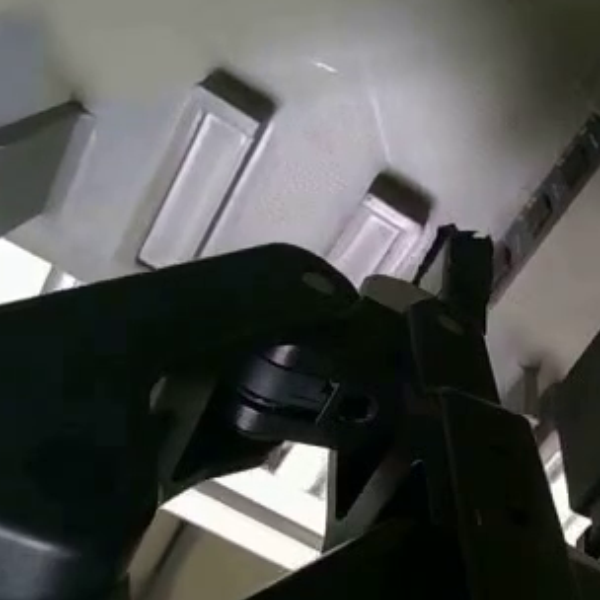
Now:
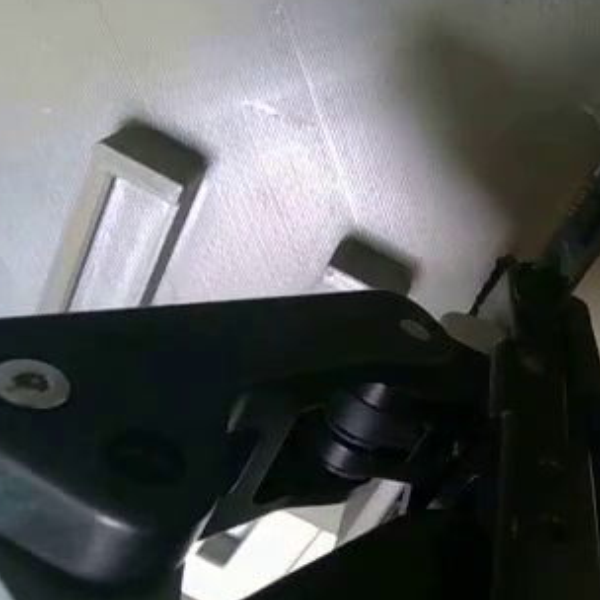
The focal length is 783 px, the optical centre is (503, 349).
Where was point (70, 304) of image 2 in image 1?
[156, 215]
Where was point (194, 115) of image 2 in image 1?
[268, 69]
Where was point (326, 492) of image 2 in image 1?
on the gripper
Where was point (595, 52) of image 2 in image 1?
[582, 37]
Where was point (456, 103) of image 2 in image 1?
[475, 71]
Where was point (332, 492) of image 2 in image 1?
on the gripper
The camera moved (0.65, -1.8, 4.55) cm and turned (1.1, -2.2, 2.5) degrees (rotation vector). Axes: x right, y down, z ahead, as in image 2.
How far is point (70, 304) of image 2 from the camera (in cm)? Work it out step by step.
Same point in image 1: (156, 215)
Lens distortion: small
Corrected for the turn = (156, 215) rotated by (-1.1, 2.2, -2.5) degrees = (187, 247)
Parallax in x = 187 - 70 = 117 px
Pixels from centre = 187 - 503 = -316 px
Depth = (focal length × move right - pixels from centre × move ahead) / parallax = (783 × 0.65 - (-316) × 4.55) / 117 = (508.95 - (-1437.8)) / 117 = 1946.75 / 117 = 16.6 cm
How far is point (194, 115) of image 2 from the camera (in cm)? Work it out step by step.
Same point in image 1: (268, 69)
Lens distortion: small
Corrected for the turn = (268, 69) rotated by (-1.1, 2.2, -2.5) degrees = (290, 98)
Parallax in x = 290 - 194 = 96 px
Pixels from centre = 290 - 503 = -213 px
Depth = (focal length × move right - pixels from centre × move ahead) / parallax = (783 × 0.65 - (-213) × 4.55) / 96 = (508.95 - (-969.15)) / 96 = 1478.1 / 96 = 15.4 cm
